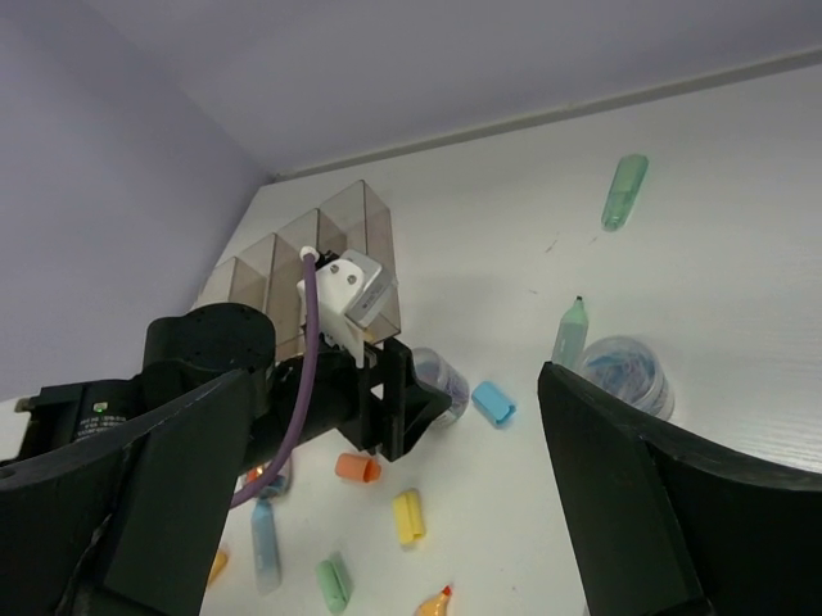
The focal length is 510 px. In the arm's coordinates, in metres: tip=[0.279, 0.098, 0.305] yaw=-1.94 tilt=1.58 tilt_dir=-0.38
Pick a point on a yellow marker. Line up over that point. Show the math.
Yellow marker: pixel (406, 503)
Spot straight below the gripper: (635, 578)
Gap right in the picture ≈ -0.168 m
Gap up in the picture ≈ 0.079 m
Picture right, in the arm's axes = (cos(yaw), sin(yaw)) = (cos(-1.94), sin(-1.94)) = (-0.361, -0.933)
Picture up, in the arm's axes = (-sin(yaw), cos(yaw)) = (0.933, -0.361)
Move = gap right × picture right + gap up × picture up = -0.168 × (-0.361, -0.933) + 0.079 × (0.933, -0.361) = (0.134, 0.128) m
New position = tip + move = (0.279, 0.098) + (0.134, 0.128) = (0.413, 0.226) m
Length of the move = √(0.134² + 0.128²) = 0.185 m
Lined up before the move (within 0.02 m)? 0.185 ≥ 0.02, so no
